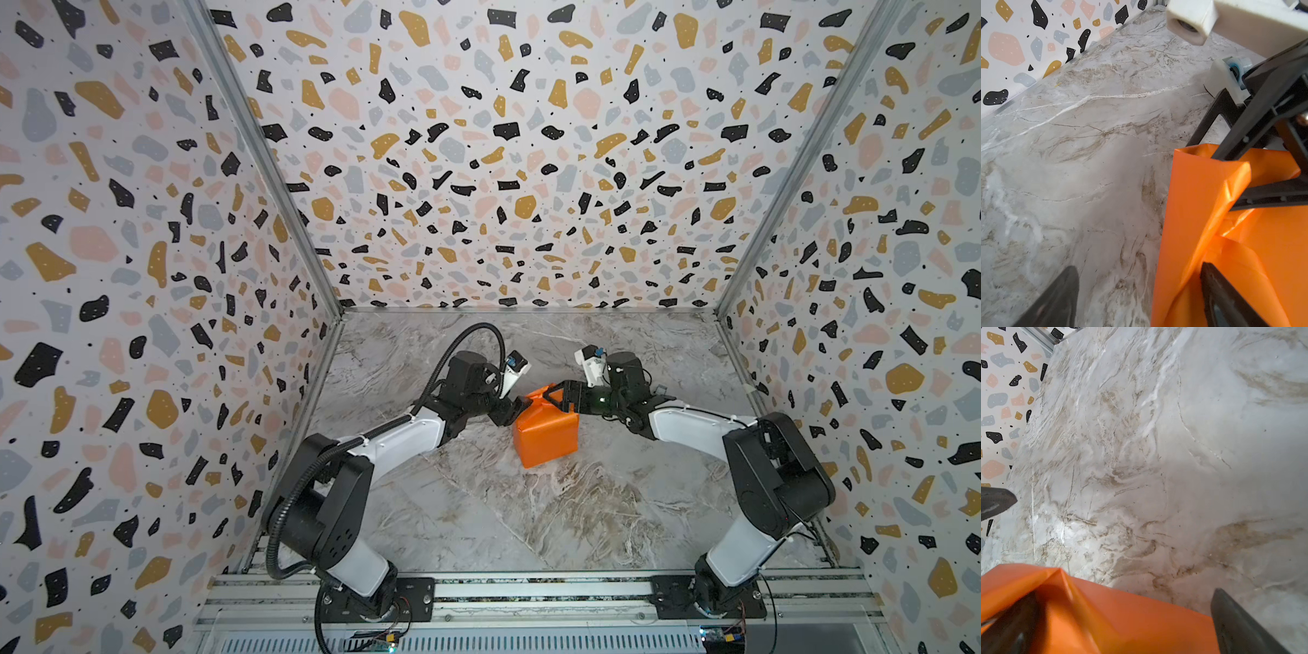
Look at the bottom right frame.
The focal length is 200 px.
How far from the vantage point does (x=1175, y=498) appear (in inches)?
8.09

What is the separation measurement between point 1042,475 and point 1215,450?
35.8cm

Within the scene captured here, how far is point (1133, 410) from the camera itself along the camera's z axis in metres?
0.278

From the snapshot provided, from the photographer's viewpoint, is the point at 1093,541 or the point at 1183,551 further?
the point at 1093,541

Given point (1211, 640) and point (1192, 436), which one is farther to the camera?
point (1192, 436)

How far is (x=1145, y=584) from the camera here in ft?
0.665

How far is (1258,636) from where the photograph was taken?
71 mm

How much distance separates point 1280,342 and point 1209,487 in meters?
0.132

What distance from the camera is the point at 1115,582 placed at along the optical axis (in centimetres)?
22.5

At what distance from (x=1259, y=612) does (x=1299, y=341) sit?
7.92 inches

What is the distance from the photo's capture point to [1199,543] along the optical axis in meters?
0.182

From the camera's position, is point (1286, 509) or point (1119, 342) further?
point (1119, 342)

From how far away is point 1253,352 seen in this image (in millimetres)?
195

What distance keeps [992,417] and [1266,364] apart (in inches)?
26.14

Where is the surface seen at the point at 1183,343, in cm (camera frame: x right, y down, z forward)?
(4.7, -17.2, 25.2)

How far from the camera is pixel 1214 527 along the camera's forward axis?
0.583 feet

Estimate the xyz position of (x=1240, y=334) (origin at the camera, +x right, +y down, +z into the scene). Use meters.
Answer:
(0.095, -0.147, 0.208)

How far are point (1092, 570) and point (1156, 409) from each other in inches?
8.19

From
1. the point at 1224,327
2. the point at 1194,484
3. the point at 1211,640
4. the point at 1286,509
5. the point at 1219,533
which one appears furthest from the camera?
the point at 1224,327

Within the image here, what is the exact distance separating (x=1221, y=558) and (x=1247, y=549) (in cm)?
2.1

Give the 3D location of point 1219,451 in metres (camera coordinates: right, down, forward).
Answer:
(0.068, -0.034, 0.192)

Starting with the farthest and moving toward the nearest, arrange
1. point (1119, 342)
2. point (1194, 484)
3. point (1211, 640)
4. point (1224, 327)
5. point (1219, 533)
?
point (1119, 342) → point (1224, 327) → point (1194, 484) → point (1219, 533) → point (1211, 640)

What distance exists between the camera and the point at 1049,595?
87mm
